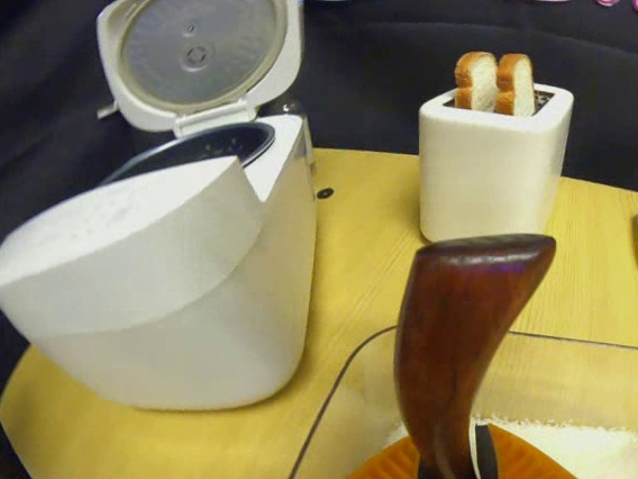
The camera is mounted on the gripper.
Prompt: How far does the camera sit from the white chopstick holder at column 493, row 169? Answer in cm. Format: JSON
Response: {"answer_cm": 26.2}

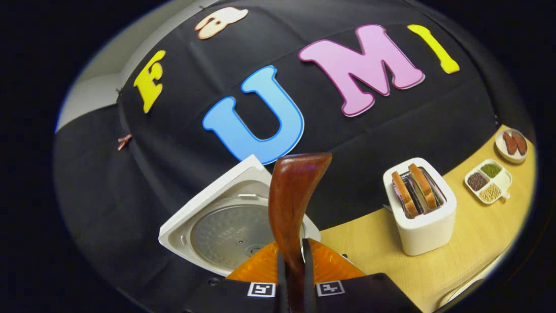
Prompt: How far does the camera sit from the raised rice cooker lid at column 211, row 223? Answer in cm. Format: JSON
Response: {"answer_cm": 19.6}

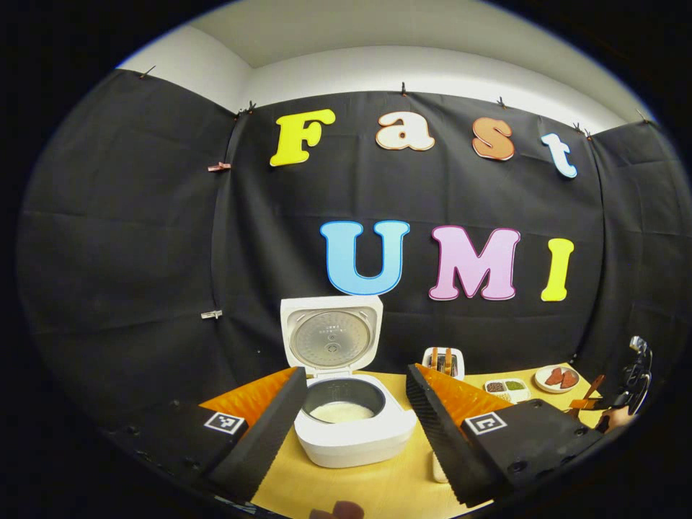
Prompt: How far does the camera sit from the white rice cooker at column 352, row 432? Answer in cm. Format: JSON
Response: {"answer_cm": 31.2}

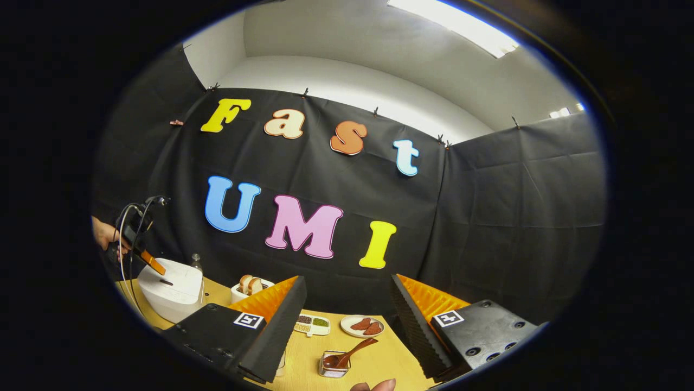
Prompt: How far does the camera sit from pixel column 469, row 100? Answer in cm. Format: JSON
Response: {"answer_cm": 145.2}

